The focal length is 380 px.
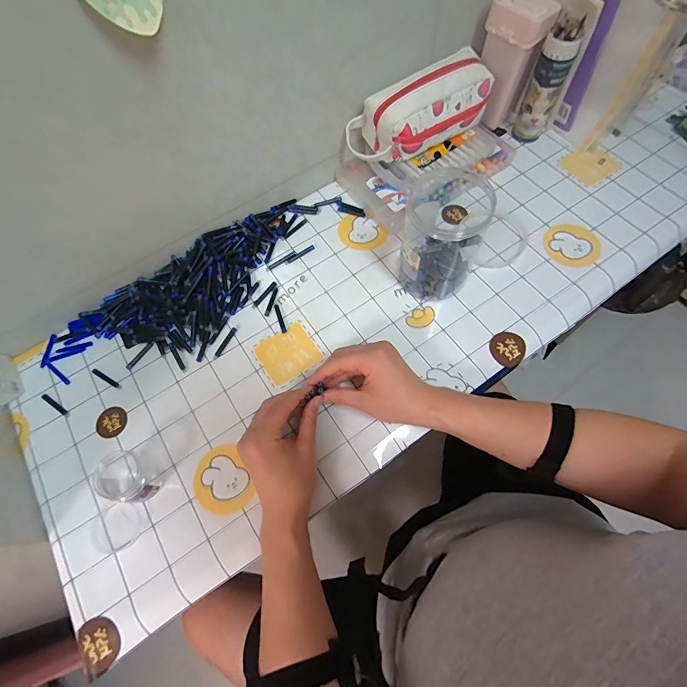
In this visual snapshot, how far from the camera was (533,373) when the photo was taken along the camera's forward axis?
1491mm

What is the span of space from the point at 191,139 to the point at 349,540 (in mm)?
1033

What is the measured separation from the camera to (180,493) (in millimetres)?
457

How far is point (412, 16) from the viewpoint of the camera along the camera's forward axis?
514 mm

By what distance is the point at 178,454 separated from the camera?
47.9 centimetres

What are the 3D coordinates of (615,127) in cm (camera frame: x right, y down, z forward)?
(46.9, -37.2, 66.0)

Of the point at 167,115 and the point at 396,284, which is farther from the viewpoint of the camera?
the point at 396,284

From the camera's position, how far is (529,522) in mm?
428

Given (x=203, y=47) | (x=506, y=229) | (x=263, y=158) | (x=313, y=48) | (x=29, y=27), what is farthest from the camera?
(x=506, y=229)

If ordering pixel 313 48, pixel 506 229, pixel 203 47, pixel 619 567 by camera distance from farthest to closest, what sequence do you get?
pixel 506 229 > pixel 313 48 > pixel 203 47 > pixel 619 567

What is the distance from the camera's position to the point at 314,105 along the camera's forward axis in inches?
20.64

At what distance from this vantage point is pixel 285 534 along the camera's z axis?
37.9cm

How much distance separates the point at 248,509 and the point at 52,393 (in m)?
0.320

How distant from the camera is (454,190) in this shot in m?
0.617

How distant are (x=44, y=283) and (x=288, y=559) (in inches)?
19.02

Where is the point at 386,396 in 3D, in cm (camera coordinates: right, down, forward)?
(4.8, 6.0, 43.4)

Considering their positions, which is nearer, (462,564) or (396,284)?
(462,564)

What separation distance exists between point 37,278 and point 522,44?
75.3 cm

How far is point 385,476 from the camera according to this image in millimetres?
1072

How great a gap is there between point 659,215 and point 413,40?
46.2 cm

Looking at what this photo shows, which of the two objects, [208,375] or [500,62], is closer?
[208,375]

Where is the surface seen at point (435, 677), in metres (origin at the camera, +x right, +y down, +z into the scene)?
(0.073, 0.267, 0.311)

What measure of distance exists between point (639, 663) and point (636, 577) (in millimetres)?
57
